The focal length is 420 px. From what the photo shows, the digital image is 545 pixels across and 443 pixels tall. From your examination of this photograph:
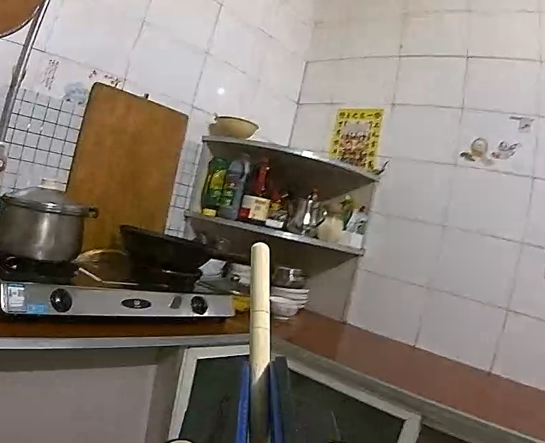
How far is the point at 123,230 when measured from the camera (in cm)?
121.8

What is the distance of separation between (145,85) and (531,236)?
151.9cm

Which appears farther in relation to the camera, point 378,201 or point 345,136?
point 345,136

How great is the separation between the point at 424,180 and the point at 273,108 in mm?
808

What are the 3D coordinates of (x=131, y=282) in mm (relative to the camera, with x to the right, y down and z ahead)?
(-381, 161, 1092)

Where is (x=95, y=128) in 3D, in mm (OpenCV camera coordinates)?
(-600, -331, 1347)

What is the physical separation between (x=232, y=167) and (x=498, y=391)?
4.253ft

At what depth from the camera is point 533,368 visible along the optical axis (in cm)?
123.3

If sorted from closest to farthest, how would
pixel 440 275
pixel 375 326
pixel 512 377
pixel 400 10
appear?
pixel 512 377 → pixel 440 275 → pixel 375 326 → pixel 400 10

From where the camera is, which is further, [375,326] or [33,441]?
[375,326]

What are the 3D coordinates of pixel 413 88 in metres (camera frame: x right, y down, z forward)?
(0.619, -0.593, 1.736)

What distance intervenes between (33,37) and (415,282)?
64.48 inches

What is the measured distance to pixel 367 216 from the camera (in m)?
1.78

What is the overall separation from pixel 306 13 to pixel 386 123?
82.5 cm

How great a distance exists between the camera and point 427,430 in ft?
3.03

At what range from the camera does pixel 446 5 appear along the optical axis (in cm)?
167.4

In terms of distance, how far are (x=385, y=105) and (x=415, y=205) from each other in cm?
48.8

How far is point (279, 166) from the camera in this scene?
1.75 meters

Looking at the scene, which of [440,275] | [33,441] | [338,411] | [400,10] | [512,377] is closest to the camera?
[33,441]

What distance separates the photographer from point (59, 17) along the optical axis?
46.66 inches

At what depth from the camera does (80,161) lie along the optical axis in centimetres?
132.4

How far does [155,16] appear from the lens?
1468 mm
